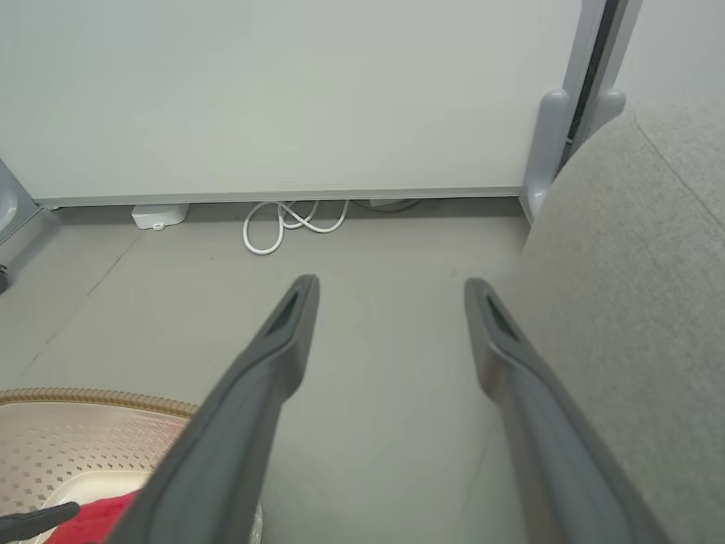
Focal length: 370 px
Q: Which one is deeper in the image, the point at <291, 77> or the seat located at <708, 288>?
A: point at <291, 77>
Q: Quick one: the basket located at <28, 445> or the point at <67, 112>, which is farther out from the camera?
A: point at <67, 112>
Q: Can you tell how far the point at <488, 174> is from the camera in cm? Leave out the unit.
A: 60.3
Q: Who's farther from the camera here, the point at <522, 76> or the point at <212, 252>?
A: point at <212, 252>
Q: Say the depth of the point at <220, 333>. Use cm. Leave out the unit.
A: 55.9
